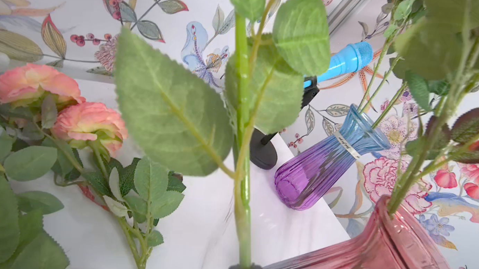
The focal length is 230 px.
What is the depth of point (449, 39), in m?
0.14
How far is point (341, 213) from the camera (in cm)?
68.4
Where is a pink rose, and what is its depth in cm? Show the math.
Pixel: (86, 122)
Endpoints: (80, 148), (104, 105)
Size in the image = √((104 − 80)² + (148 − 105)²) = 49 px
Real size ≈ 5.0 cm
Distance from the camera = focal length × real size ÷ size in the image = 230 × 5.0 ÷ 49 = 23.5 cm
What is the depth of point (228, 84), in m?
0.08
